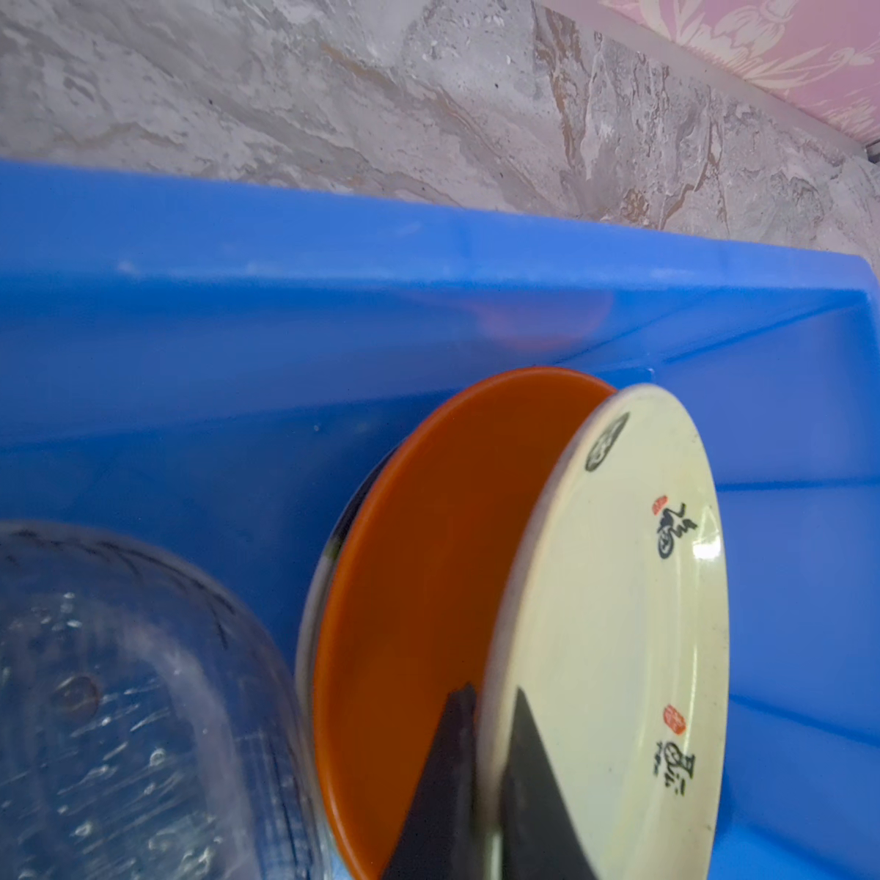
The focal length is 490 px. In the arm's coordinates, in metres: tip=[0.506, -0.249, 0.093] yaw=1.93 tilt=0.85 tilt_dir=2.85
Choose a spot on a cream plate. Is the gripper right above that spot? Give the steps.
Cream plate: pixel (619, 609)
Where the gripper would land: (363, 644)
Error right in the picture ≈ 0.065 m
Error up in the picture ≈ 0.009 m
Picture right, in the arm's axes = (cos(yaw), sin(yaw)) = (cos(1.93), sin(1.93)) = (-0.352, 0.936)
Picture up, in the arm's axes = (-sin(yaw), cos(yaw)) = (-0.936, -0.352)
Move = error right × picture right + error up × picture up = 0.065 × (-0.352, 0.936) + 0.009 × (-0.936, -0.352) = (-0.031, 0.058) m
Target = tip + move = (0.506, -0.249) + (-0.031, 0.058) = (0.475, -0.191) m
Length of the move = √((-0.031)² + 0.058²) = 0.066 m
Lined up (within 0.02 m)? 0.066 ≥ 0.02, so no
